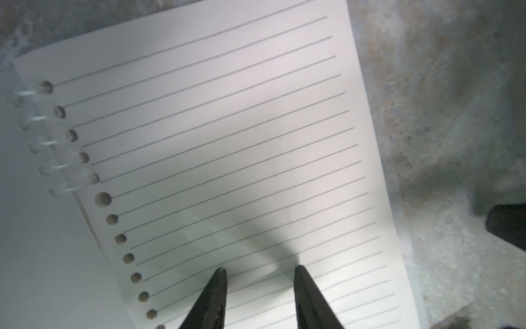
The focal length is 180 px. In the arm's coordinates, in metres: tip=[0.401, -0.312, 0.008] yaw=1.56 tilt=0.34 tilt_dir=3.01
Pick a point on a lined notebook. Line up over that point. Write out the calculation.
Lined notebook: pixel (205, 103)
Where the gripper would land: (259, 268)
Error right in the image ≈ -0.025 m
Error up in the image ≈ 0.079 m
Image right, in the arm's axes = (cos(yaw), sin(yaw)) = (cos(1.56), sin(1.56)) = (0.011, 1.000)
Image up, in the arm's axes = (-sin(yaw), cos(yaw)) = (-1.000, 0.011)
Move = error right × image right + error up × image up = -0.025 × (0.011, 1.000) + 0.079 × (-1.000, 0.011) = (-0.079, -0.024) m
New position = tip + move = (0.401, -0.312) + (-0.079, -0.024) = (0.322, -0.336) m
Length of the move = √((-0.079)² + (-0.024)²) = 0.083 m
Lined up to begin with (within 0.02 m)? 0.083 ≥ 0.02, so no
